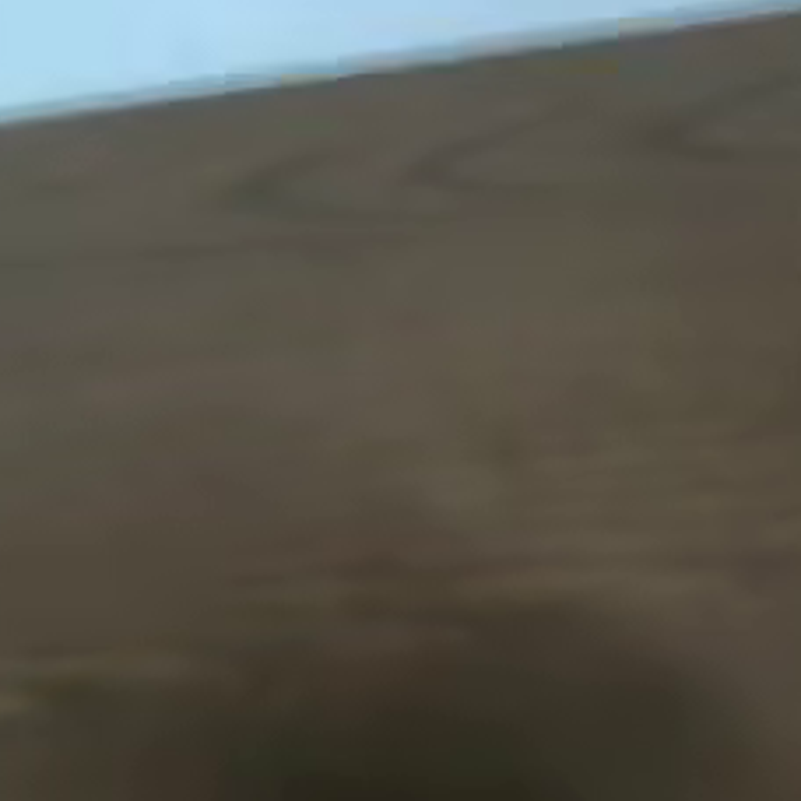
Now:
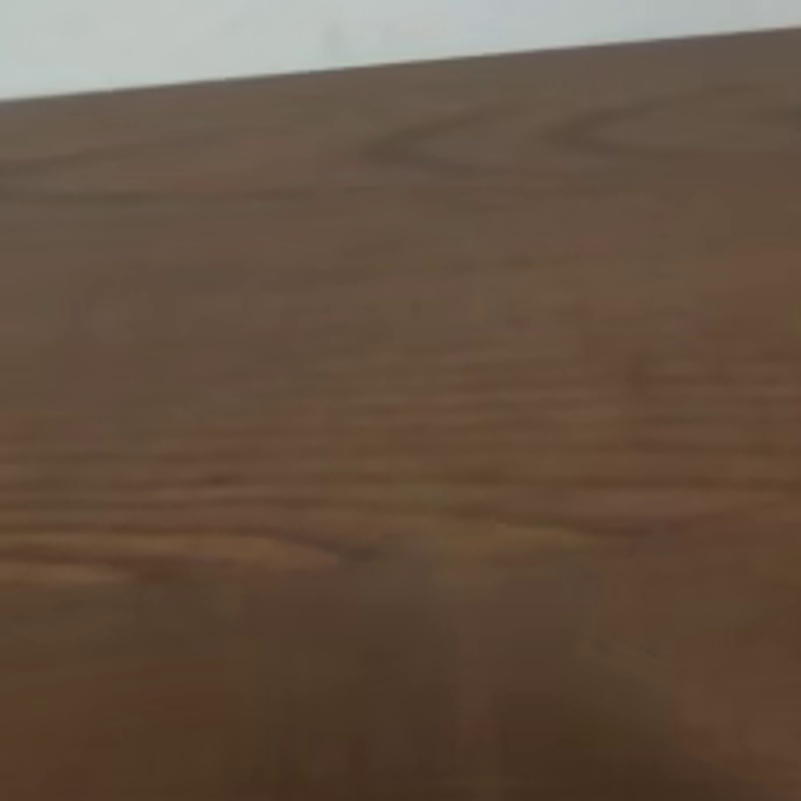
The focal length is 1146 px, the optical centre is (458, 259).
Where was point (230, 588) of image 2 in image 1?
[134, 711]
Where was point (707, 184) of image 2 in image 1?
[559, 224]
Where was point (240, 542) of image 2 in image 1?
[139, 661]
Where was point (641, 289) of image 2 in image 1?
[500, 350]
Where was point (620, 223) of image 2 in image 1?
[478, 274]
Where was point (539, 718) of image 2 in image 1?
out of view
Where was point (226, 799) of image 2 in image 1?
out of view
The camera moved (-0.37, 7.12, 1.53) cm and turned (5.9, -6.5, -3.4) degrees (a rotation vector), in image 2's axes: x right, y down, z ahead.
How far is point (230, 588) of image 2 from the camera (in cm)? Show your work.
Same point in image 1: (134, 711)
Lens distortion: small
Without the rotation = (134, 711) rotated by (-5.9, 6.5, 3.4) degrees = (229, 822)
Disparity in y = 822 - 588 = 234 px
Pixels from centre = 822 - 259 = 563 px
Depth = (focal length × move down - pixels from centre × move ahead) / disparity = (1146 × 7.12 - 563 × 1.53) / 234 = (8159.52 - 861.39) / 234 = 7298.13 / 234 = 31.2 cm
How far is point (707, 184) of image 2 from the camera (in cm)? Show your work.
Same point in image 1: (559, 224)
Lens distortion: small
Without the rotation = (559, 224) rotated by (-5.9, 6.5, 3.4) degrees = (691, 353)
Disparity in y = 353 - 184 = 169 px
Pixels from centre = 353 - 259 = 94 px
Depth = (focal length × move down - pixels from centre × move ahead) / disparity = (1146 × 7.12 - 94 × 1.53) / 169 = (8159.52 - 143.82) / 169 = 8015.7 / 169 = 47.4 cm
